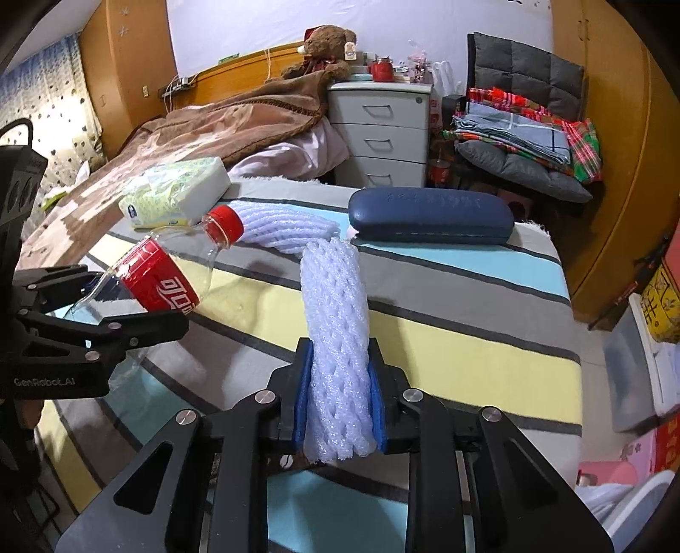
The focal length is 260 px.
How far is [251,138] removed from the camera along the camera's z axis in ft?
2.173

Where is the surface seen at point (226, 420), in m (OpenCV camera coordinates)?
(-0.032, 0.041, 0.065)

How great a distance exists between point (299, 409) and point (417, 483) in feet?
0.134

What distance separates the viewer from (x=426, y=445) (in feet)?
0.177

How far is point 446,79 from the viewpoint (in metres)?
0.741

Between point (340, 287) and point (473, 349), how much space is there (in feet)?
0.306

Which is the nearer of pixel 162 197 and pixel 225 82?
pixel 162 197

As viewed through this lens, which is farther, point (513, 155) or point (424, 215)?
point (513, 155)

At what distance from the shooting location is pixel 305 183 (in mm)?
288

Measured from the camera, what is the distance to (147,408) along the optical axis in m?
0.125

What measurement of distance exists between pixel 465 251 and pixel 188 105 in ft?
6.647

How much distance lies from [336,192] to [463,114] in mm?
664

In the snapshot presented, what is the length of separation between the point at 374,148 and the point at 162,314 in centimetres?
94.9

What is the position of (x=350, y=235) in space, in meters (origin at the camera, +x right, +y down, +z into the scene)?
(0.014, -0.038, 0.215)

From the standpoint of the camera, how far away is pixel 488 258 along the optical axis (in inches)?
7.43

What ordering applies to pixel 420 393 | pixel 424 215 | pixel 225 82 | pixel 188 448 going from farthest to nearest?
pixel 225 82 > pixel 424 215 > pixel 420 393 > pixel 188 448

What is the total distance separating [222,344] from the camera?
15.8cm

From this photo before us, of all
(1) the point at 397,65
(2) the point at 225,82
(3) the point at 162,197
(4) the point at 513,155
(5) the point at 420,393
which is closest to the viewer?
(5) the point at 420,393

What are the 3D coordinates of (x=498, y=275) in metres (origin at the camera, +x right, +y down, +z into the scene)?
(0.129, -0.005, 0.176)

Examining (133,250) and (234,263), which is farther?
(234,263)

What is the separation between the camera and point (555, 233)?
2.370 ft

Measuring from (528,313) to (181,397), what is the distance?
9.48 inches

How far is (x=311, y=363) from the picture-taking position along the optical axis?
97mm
